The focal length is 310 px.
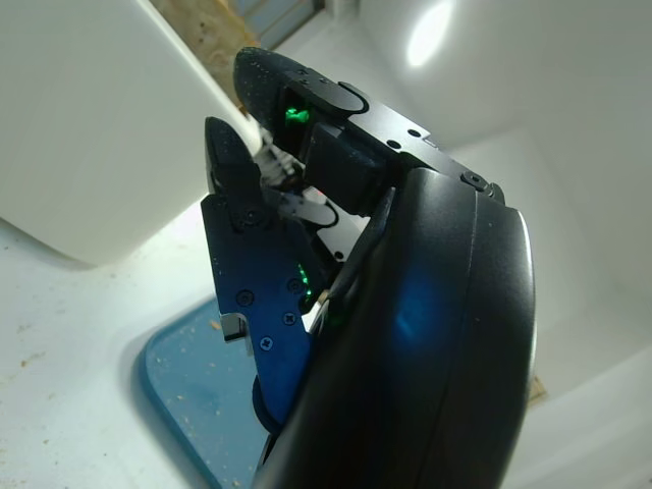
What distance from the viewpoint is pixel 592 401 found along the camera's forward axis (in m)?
2.92

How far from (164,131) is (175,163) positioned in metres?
0.02

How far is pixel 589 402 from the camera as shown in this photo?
293.3cm

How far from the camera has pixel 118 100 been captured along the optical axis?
170mm

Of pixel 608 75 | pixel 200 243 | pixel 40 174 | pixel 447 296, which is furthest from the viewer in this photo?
pixel 608 75

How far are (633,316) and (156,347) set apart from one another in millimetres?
4201

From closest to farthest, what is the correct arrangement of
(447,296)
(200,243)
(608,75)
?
(447,296) → (200,243) → (608,75)

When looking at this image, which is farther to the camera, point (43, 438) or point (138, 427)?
point (138, 427)

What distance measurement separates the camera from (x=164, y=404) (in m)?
0.21

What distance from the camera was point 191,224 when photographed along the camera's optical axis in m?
0.39

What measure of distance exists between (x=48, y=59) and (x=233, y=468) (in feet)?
0.93

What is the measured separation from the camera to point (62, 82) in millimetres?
157

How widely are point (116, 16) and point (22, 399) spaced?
0.20 meters

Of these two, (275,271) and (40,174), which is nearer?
(275,271)

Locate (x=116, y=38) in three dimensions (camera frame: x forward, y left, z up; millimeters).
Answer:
(153, 101, 103)

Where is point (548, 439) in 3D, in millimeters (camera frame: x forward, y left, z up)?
(3031, -2330, -1998)

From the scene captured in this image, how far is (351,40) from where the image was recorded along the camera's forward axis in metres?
3.19

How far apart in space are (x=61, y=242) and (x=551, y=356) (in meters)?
3.94

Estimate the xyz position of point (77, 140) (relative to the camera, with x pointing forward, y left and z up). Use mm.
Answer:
(175, 138, 59)

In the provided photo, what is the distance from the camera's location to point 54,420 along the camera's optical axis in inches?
6.22

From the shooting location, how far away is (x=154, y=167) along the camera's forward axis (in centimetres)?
19.8

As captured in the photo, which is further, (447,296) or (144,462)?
(144,462)

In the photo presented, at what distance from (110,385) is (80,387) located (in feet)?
0.06
